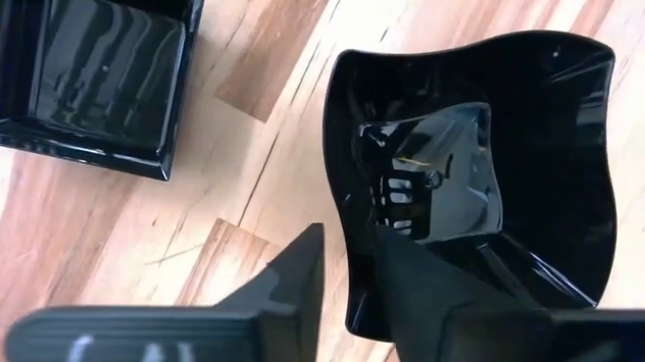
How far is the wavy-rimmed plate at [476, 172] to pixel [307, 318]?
They're about 8.9 cm apart.

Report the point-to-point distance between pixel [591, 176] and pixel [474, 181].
It comes to 3.6 cm.

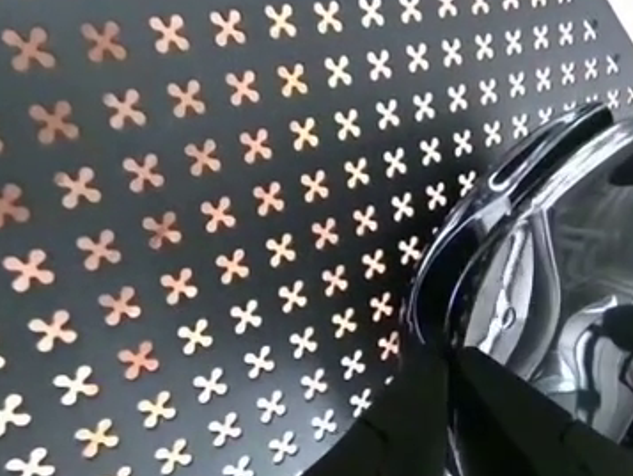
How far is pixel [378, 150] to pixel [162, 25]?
They're about 5.2 cm apart.

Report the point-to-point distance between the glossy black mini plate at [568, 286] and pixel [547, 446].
It comes to 7.1 cm.

